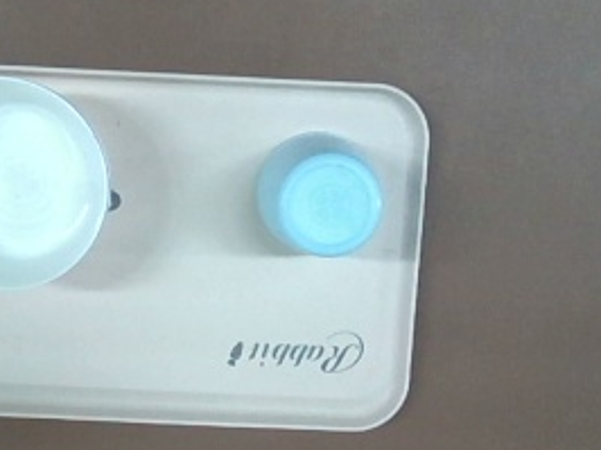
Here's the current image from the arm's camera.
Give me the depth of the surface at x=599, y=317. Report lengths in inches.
around 22.9 inches
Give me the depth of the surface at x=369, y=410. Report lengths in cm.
around 57.1 centimetres
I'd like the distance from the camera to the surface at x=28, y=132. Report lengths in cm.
around 51.7 centimetres
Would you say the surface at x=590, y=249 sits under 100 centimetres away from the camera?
yep
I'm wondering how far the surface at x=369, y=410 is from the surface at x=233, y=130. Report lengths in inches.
around 7.9 inches
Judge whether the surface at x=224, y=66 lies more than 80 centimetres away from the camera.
nope
